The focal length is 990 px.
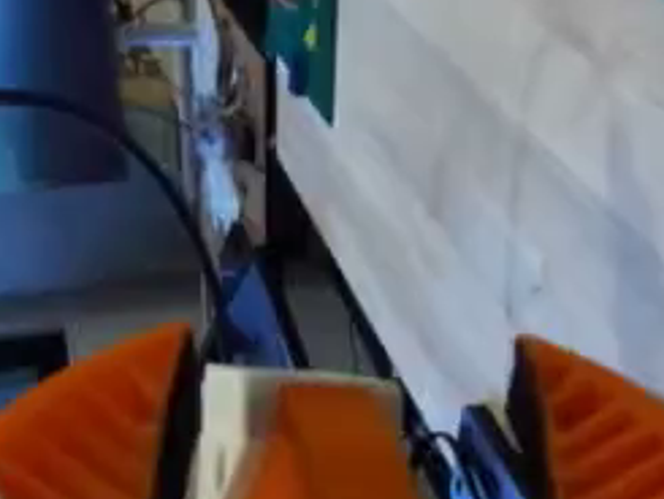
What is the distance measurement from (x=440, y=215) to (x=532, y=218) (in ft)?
0.36

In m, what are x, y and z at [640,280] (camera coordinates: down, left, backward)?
(0.011, -0.111, -0.355)

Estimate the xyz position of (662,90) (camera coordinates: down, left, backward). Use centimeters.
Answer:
(-5.2, -11.0, -33.3)

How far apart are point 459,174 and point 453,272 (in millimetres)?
55

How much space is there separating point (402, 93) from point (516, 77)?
148 millimetres

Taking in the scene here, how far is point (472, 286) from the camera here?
503 mm

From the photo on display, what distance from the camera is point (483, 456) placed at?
1.610 feet

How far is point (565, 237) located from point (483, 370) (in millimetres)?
118

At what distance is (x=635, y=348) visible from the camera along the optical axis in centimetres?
36.3

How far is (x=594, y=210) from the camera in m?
0.38

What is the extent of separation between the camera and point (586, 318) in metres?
0.39

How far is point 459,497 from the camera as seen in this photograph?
52.7cm

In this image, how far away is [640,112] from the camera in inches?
13.64

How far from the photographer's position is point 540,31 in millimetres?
411

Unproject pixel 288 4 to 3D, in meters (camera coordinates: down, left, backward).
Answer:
(-0.181, 0.032, -0.750)

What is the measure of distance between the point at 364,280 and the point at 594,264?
317 mm

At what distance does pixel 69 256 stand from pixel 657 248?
297.8cm

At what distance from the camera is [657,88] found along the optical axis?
13.24 inches
